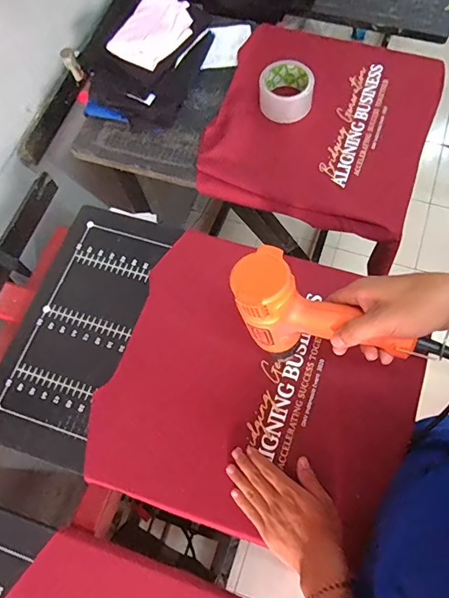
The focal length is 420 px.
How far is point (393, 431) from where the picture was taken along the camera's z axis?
0.557 meters

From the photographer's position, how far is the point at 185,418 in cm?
59.9

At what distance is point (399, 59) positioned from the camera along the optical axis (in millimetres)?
809

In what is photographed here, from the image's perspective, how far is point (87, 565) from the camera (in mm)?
518

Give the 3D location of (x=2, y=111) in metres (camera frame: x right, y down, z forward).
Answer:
(-0.395, -0.334, 0.793)

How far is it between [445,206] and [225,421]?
5.334 ft

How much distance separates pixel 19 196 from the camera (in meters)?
0.847

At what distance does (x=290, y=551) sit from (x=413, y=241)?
1.553 meters

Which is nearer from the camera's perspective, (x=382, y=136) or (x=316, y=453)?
(x=316, y=453)

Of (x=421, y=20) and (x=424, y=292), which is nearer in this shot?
(x=424, y=292)

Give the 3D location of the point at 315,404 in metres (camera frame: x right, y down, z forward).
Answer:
(0.128, 0.149, 0.575)

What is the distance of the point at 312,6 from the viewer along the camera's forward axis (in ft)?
3.054

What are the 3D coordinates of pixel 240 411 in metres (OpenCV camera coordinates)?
(0.024, 0.164, 0.595)

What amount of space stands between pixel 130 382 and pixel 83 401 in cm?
7.3

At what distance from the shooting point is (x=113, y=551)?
1.741 feet

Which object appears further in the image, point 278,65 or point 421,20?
point 421,20

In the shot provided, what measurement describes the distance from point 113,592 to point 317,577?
0.256m

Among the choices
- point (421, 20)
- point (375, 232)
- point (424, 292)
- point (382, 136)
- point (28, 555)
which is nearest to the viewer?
point (424, 292)

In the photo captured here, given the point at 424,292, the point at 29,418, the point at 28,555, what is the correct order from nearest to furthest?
the point at 424,292 → the point at 28,555 → the point at 29,418

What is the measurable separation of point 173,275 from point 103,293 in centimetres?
11.6

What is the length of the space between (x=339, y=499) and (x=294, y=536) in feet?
0.287

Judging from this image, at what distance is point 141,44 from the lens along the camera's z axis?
0.729 meters

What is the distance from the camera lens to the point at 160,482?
0.555 metres
